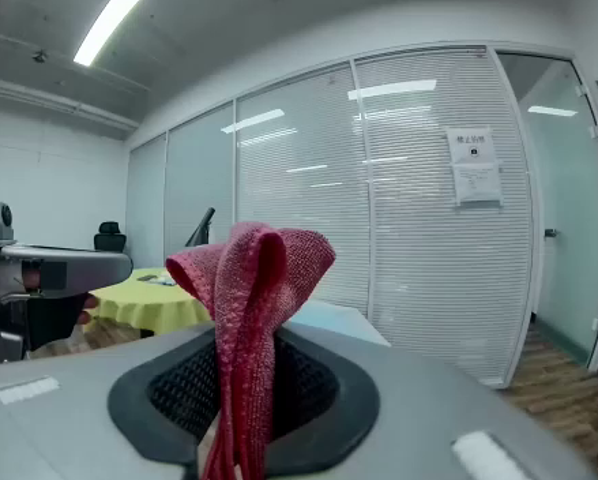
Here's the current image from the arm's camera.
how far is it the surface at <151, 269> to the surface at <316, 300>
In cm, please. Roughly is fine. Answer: roughly 145 cm
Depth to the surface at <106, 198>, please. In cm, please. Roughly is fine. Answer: About 249 cm from the camera.
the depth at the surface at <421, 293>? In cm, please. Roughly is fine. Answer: Maybe 142 cm.
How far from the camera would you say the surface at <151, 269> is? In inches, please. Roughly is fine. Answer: Maybe 61 in.
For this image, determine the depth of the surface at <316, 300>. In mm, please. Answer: About 1657 mm from the camera.
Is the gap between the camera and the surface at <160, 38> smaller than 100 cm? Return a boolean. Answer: False
